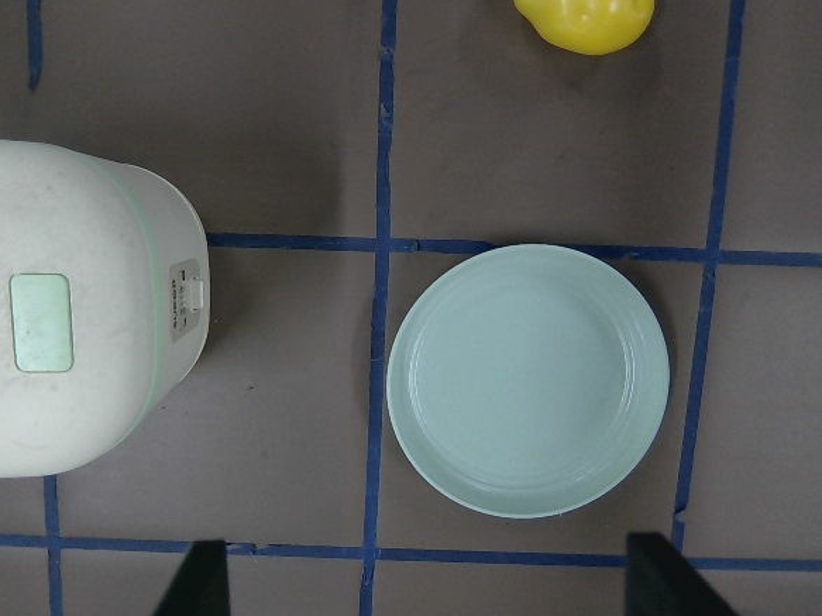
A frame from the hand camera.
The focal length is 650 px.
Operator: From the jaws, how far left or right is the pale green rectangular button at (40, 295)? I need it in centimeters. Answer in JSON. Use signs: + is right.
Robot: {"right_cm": -16.2}
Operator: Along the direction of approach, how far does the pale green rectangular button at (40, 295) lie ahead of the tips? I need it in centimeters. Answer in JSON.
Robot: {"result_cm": 13.8}
